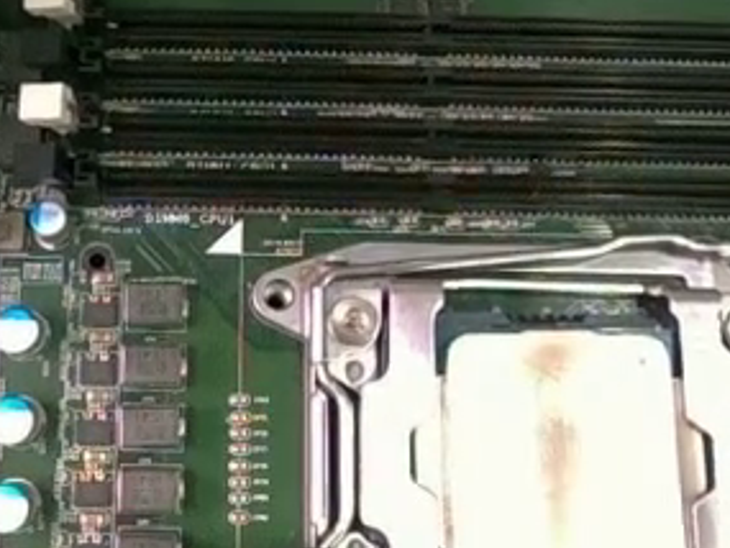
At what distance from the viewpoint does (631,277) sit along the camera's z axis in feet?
0.613

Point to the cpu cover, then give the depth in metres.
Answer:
(349, 467), 0.172 metres

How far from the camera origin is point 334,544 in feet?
0.560

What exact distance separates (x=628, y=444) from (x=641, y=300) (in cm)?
2.5

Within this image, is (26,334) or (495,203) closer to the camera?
(26,334)

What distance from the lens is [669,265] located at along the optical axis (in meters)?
0.189

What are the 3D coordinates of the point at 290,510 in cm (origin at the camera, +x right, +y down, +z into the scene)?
(-1.3, 4.0, 17.4)

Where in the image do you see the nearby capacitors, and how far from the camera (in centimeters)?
(8, 413), 16.2 centimeters

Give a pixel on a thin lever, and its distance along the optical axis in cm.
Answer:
(541, 254), 17.9 cm

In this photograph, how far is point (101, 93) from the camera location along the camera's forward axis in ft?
0.578

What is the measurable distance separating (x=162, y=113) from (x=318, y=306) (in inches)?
1.76

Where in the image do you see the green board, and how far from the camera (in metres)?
[160,236], 0.179 metres

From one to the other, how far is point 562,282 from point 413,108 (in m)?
0.041

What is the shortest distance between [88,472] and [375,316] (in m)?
0.055

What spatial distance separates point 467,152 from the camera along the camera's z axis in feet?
0.617

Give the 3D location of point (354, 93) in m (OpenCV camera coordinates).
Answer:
(-0.002, -0.033, 0.186)

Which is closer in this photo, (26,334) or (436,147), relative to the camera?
(26,334)

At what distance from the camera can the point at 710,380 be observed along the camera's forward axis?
183 millimetres

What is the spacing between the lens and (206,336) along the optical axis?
0.581 feet

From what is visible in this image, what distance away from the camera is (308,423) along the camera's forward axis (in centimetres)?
17.4
